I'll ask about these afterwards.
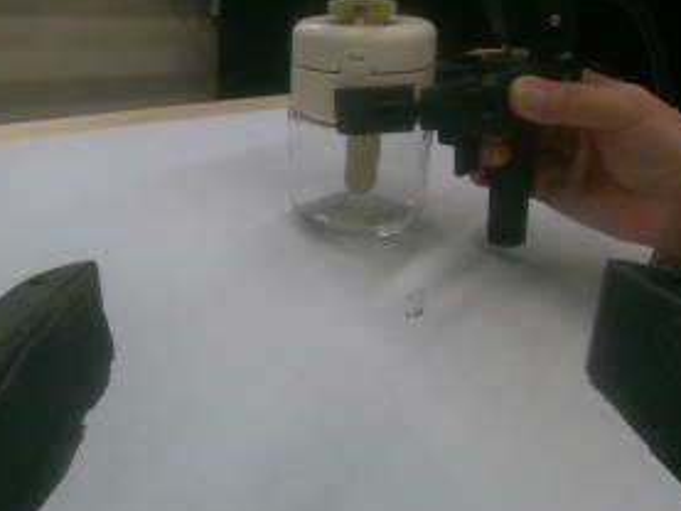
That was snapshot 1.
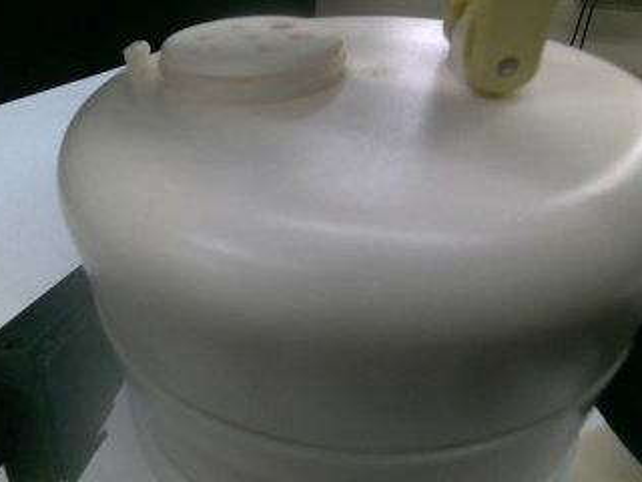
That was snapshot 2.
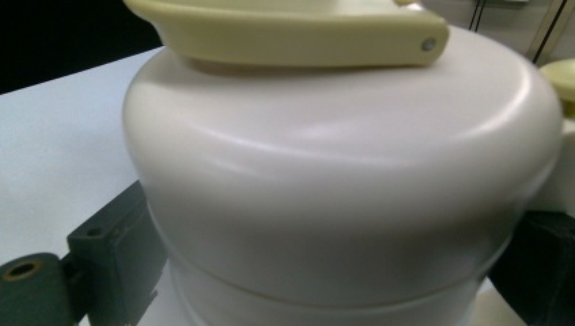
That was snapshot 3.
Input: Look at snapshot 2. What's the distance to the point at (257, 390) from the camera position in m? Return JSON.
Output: {"estimate_m": 0.052}
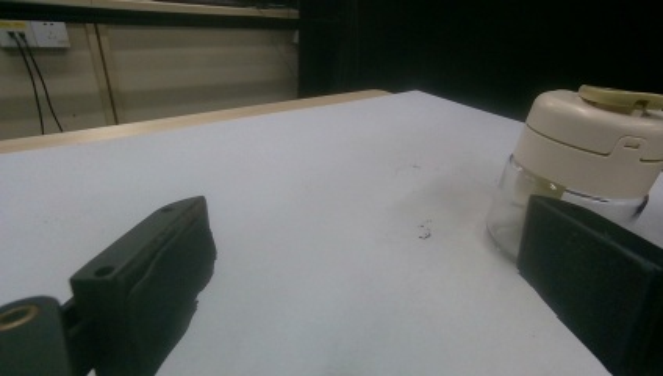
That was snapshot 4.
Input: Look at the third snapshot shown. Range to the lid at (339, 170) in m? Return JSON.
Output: {"estimate_m": 0.044}
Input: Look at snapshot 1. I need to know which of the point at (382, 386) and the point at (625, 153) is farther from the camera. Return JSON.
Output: {"estimate": "point at (625, 153)"}
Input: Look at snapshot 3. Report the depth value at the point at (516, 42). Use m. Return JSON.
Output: {"estimate_m": 1.040}
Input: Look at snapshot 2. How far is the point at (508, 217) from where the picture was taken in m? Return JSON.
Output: {"estimate_m": 0.049}
